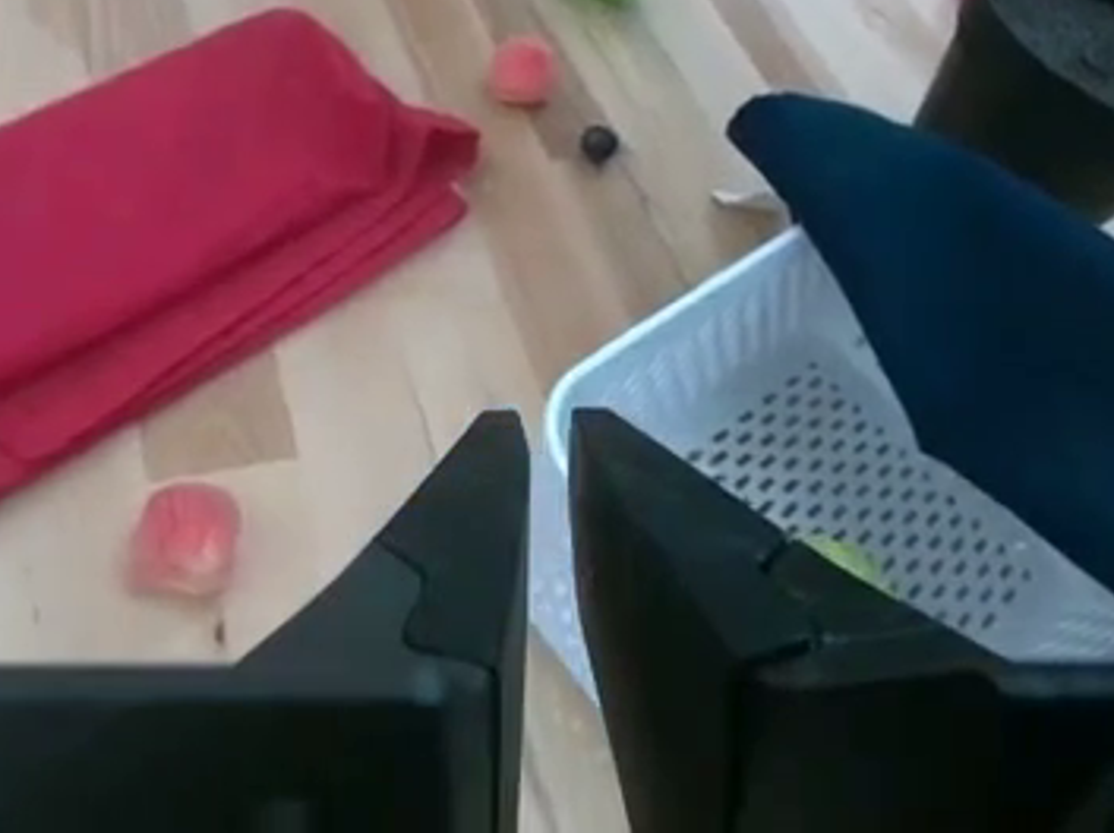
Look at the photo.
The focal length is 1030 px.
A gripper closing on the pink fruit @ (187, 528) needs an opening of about 2.8 cm.
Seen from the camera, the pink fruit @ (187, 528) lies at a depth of 28.1 cm.
